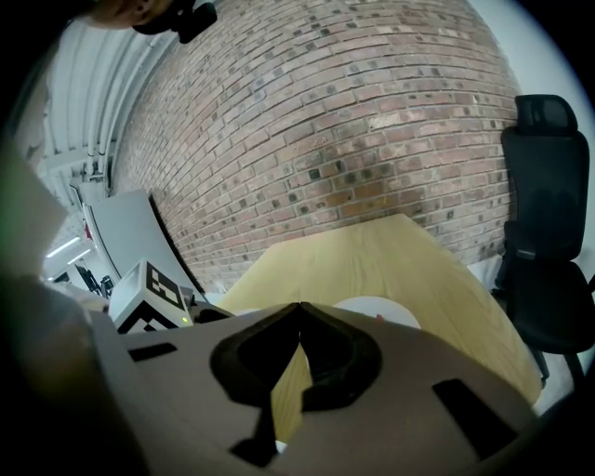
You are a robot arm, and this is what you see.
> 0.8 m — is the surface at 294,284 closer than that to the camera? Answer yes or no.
Yes
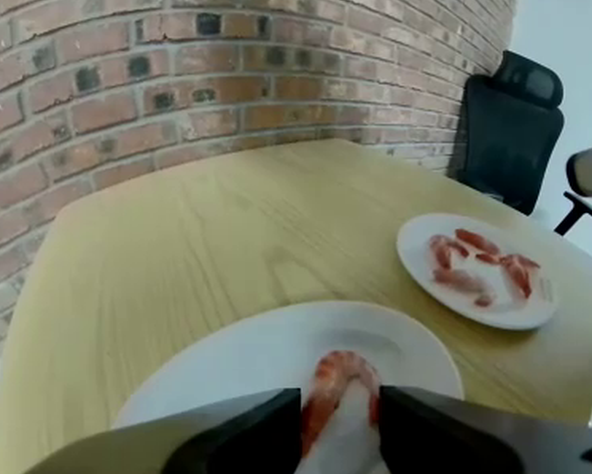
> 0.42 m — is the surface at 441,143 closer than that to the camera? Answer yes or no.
No
